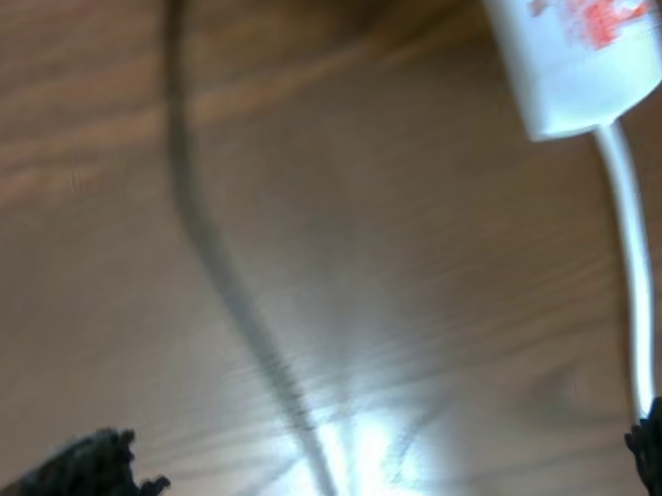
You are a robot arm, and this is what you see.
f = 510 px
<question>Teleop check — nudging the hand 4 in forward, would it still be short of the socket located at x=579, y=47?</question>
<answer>yes</answer>
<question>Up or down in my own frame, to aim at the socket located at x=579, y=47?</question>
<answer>up</answer>
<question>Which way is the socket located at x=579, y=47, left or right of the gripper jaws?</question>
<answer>right</answer>
